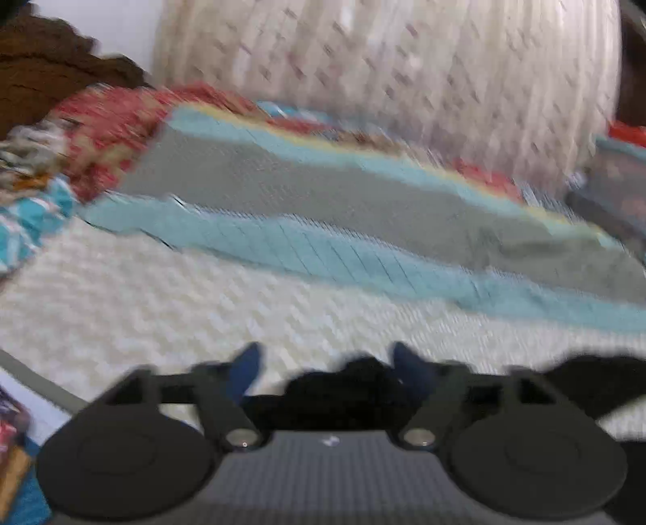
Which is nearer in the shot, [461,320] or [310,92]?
[461,320]

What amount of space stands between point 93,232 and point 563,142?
1.65 meters

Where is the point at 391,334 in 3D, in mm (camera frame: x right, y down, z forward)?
(68, 64, 332)

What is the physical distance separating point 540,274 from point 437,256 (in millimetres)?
233

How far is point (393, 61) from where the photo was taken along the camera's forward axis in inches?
35.90

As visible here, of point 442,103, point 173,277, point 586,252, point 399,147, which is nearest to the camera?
point 173,277

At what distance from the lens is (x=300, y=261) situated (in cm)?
41.8

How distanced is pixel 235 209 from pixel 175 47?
113.3cm

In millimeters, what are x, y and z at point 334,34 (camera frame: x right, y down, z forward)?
(12, -935, 875)

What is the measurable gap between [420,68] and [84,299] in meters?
1.23

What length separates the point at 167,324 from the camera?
0.27 m

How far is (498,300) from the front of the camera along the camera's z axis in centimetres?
43.3

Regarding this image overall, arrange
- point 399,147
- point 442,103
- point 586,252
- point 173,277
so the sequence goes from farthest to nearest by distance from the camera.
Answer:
point 442,103
point 399,147
point 586,252
point 173,277

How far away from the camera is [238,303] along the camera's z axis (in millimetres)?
325

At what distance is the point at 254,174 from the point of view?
52.3cm

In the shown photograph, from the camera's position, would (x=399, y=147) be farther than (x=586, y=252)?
Yes

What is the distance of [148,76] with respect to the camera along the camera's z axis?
89.6 centimetres

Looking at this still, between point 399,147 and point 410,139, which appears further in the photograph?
point 410,139

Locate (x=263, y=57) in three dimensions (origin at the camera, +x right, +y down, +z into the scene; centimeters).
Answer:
(-27.1, -88.0, 93.8)

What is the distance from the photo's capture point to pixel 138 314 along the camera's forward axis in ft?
0.88

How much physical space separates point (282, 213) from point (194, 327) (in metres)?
0.24

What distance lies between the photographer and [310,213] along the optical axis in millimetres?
470

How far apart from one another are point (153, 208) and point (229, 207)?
5.18 inches
